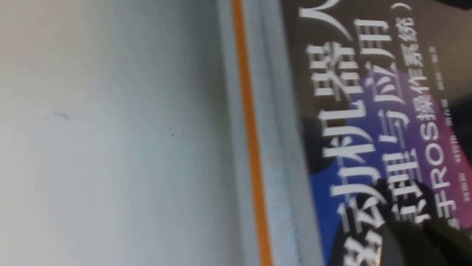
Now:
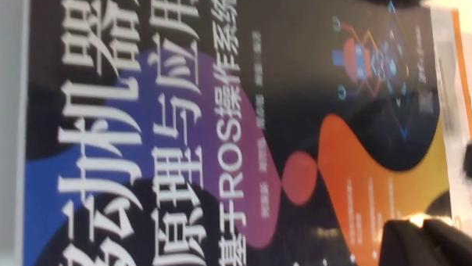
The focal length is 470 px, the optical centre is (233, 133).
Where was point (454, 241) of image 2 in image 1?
on the gripper
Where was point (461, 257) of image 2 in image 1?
on the gripper
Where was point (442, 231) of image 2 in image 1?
on the gripper
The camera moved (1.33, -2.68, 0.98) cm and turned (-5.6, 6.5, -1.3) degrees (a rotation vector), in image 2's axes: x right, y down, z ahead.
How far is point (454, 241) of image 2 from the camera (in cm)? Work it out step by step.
Match in image 1: it moves with the camera, so can't triangulate
Depth: about 9.7 cm
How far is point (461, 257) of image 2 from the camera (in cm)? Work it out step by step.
Match in image 1: it moves with the camera, so can't triangulate
Depth: about 9.2 cm
